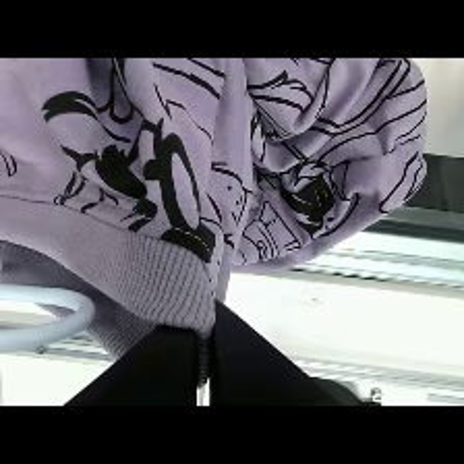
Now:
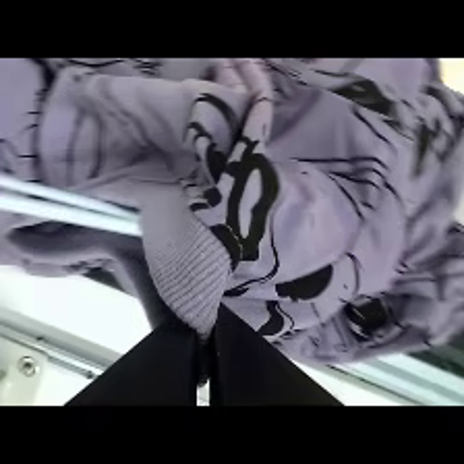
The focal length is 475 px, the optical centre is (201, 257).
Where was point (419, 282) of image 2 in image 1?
[356, 141]
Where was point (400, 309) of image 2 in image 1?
[342, 180]
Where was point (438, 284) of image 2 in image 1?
[380, 136]
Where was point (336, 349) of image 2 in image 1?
[288, 247]
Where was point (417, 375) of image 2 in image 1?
[401, 255]
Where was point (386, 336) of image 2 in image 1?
[337, 217]
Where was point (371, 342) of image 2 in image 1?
[323, 229]
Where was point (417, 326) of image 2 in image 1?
[365, 194]
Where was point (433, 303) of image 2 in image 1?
[376, 161]
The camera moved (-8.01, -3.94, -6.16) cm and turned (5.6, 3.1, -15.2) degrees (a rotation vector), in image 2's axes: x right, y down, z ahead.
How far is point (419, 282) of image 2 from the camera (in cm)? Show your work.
Same point in image 1: (356, 141)
Lens distortion: small
Corrected for the turn = (356, 141) rotated by (-5.6, -3.1, 15.2) degrees = (344, 230)
Parallax in x = 344 − 419 = -75 px
Pixels from centre = 344 − 201 = 143 px
Depth = (focal length × move right − pixels from centre × move ahead) / parallax = (475 × (-8.01) − 143 × (-6.16)) / (-75) = (-3804.75 − (-880.88)) / (-75) = -2923.87 / (-75) = 39.0 cm
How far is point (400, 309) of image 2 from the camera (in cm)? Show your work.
Same point in image 1: (342, 180)
Lens distortion: small
Corrected for the turn = (342, 180) rotated by (-5.6, -3.1, 15.2) degrees = (323, 263)
Parallax in x = 323 − 400 = -77 px
Pixels from centre = 323 − 201 = 122 px
Depth = (focal length × move right − pixels from centre × move ahead) / parallax = (475 × (-8.01) − 122 × (-6.16)) / (-77) = (-3804.75 − (-751.52)) / (-77) = -3053.23 / (-77) = 39.7 cm
